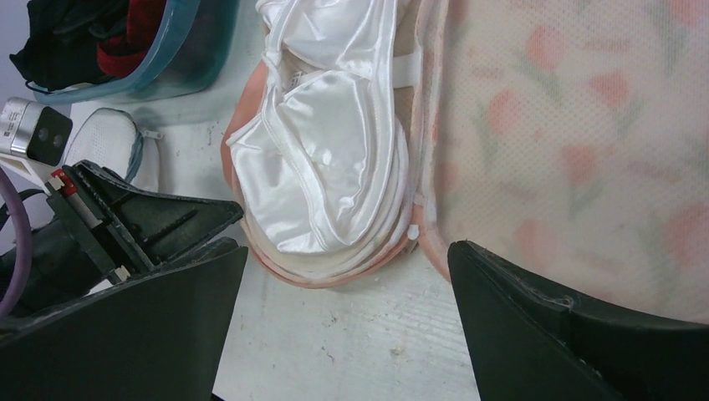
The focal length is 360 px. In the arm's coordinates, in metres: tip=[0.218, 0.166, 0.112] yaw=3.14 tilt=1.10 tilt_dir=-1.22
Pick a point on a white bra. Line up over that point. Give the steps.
White bra: pixel (321, 150)
Going straight down, the gripper lands at: (441, 243)
Offset right in the image ~ -0.075 m
Offset up in the image ~ 0.067 m
Image right, in the arm's axes = (cos(yaw), sin(yaw)) = (cos(3.14), sin(3.14)) = (-1.000, 0.002)
Image up, in the arm's axes = (-sin(yaw), cos(yaw)) = (-0.002, -1.000)
Move = offset right * image right + offset up * image up = -0.075 * (-1.000, 0.002) + 0.067 * (-0.002, -1.000) = (0.075, -0.067) m
Target = tip + move = (0.218, 0.166) + (0.075, -0.067) = (0.293, 0.099) m
Distance to move = sqrt(0.075**2 + (-0.067)**2) = 0.101 m
Lined up already (within 0.02 m)? 0.101 >= 0.02, so no
